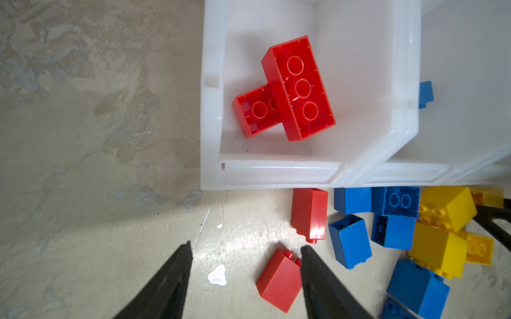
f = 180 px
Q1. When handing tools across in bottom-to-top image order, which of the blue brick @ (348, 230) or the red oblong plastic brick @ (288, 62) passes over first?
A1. The blue brick.

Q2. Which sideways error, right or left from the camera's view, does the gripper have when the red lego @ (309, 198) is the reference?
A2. Left.

